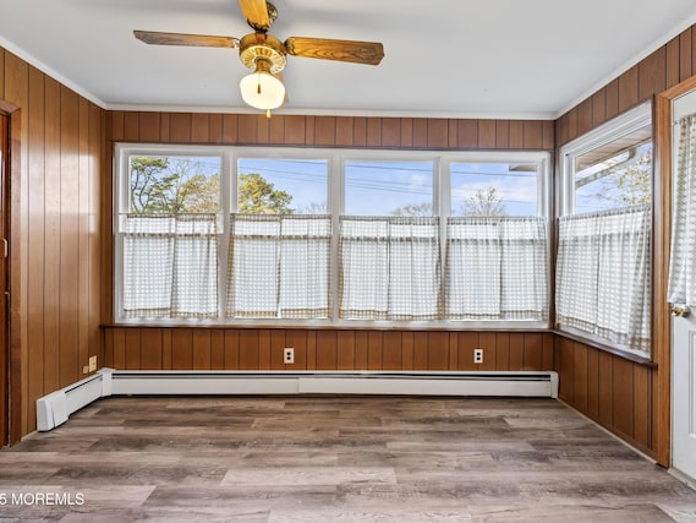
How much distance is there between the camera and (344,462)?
7.71ft

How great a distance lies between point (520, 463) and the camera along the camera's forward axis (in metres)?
2.34

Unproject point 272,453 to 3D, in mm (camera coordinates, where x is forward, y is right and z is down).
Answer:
(2452, -470, 1191)

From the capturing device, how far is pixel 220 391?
346cm

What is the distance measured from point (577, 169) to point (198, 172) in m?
3.29

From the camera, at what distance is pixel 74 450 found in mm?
2513

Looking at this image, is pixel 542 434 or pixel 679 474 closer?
pixel 679 474

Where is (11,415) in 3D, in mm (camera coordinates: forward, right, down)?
(2592, -2183, 1001)

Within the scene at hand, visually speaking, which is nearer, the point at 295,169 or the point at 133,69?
the point at 133,69

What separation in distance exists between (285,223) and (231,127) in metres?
0.97

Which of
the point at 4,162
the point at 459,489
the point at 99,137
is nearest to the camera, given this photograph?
the point at 459,489

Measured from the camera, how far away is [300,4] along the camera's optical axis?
2021mm

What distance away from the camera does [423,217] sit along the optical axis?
138 inches

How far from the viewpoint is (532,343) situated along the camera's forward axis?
11.5 feet

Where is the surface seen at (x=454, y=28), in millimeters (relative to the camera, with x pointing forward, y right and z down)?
(2242, 607, -1325)

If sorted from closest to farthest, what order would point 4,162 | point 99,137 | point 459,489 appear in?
point 459,489
point 4,162
point 99,137

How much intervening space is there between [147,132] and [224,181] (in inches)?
30.6

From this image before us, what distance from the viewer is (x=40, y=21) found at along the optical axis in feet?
7.38

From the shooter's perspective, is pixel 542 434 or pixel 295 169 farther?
pixel 295 169

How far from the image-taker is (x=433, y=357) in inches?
138

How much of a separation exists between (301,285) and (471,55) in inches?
85.8

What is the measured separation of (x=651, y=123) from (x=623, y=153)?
382 mm

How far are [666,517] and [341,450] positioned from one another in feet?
5.52
